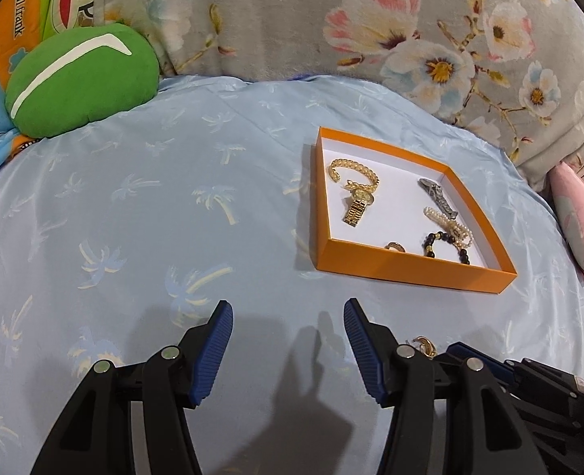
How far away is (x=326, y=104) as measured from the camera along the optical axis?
40.6cm

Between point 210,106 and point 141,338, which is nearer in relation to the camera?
point 141,338

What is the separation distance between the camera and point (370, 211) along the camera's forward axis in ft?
0.774

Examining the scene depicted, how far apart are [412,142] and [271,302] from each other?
39.5cm

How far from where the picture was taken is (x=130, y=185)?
201 mm

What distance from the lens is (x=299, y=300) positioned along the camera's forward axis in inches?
6.05

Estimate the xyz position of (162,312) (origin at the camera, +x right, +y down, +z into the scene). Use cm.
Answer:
(-7.6, 4.5, 12.8)

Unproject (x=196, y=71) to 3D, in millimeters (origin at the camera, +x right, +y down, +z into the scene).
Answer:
(-208, -367, 429)

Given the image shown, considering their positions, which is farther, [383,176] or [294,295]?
[383,176]

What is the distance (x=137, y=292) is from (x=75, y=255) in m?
0.070

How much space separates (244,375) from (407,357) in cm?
8.4

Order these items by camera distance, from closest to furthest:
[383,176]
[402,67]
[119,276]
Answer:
[119,276], [383,176], [402,67]

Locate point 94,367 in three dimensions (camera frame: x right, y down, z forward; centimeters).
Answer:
(-7.0, 4.6, 5.8)

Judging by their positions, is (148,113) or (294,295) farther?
(148,113)

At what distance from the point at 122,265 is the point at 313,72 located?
0.505 metres

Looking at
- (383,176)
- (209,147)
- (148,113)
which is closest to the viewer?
(209,147)

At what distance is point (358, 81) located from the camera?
0.434 meters

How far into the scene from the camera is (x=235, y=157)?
0.856 ft

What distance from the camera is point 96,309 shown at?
11.5 cm

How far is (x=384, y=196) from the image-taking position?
26.2 centimetres

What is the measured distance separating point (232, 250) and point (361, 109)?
37.6cm

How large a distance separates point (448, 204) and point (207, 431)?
1.082ft

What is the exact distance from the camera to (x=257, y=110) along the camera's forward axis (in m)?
0.353
